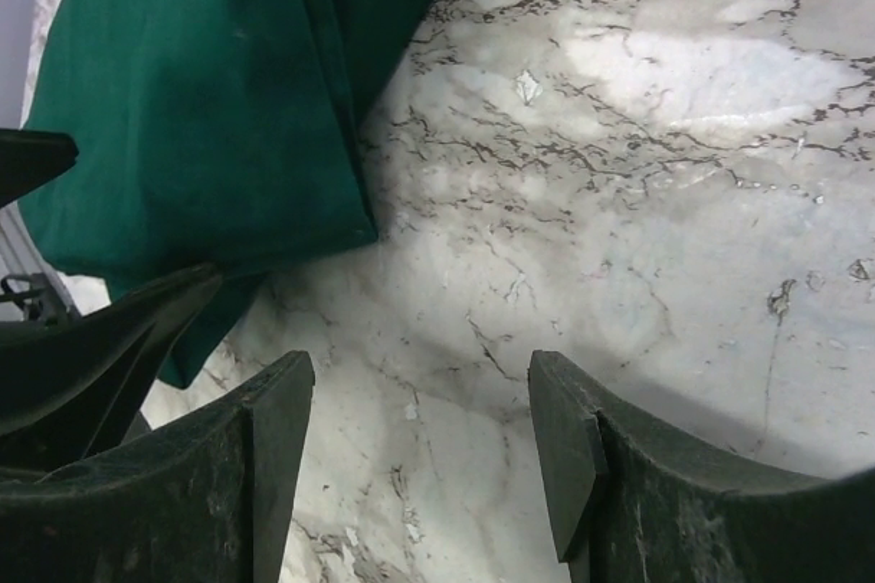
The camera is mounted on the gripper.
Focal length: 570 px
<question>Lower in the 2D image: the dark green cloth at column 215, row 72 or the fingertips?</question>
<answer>In the 2D image, the fingertips appear lower than the dark green cloth at column 215, row 72.</answer>
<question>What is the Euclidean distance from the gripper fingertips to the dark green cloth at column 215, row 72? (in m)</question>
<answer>The dark green cloth is located 0.111 m from the end effector's fingertips.</answer>
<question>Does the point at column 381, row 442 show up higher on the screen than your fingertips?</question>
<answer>No.</answer>
